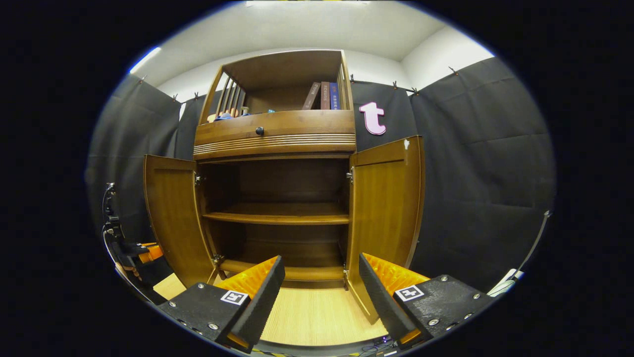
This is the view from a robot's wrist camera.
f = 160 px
Of the double-door shoe cabinet seen at (277,198) and the round knob seen at (259,131), which is a longer way from the camera? Answer in a sentence. The double-door shoe cabinet is more distant.
Of point (301,279) and point (255,253), which is a longer way from the camera? Answer in a sentence. Point (255,253) is more distant.
Of point (399,245) and point (385,93), which is a longer way from the camera? Answer in a sentence. Point (385,93) is more distant.
Of point (424,133) and point (303,124), which is a longer way from the camera? Answer in a sentence. Point (424,133) is more distant.
How far is the round knob seen at (259,131) away from the double-door shoe cabinet seen at (277,198)? Tell me briefly. About 51.9 centimeters, straight-line.
